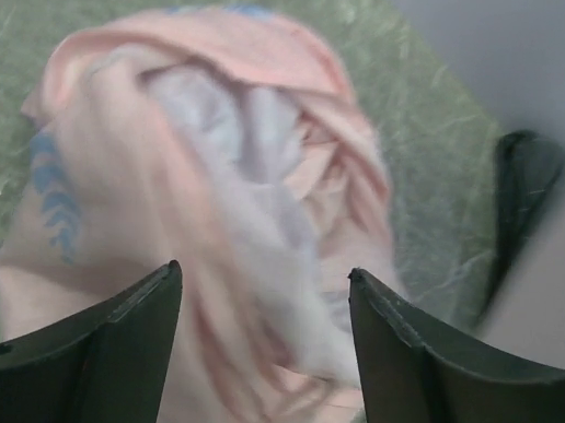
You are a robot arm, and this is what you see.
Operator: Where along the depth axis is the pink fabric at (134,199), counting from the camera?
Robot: Estimated at 20.0 cm.
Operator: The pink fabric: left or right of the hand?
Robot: I'd say left.
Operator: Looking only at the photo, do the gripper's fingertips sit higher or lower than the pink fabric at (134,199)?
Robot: In the photo, the gripper's fingertips appear lower than the pink fabric at (134,199).
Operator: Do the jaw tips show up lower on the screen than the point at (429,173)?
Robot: Yes.
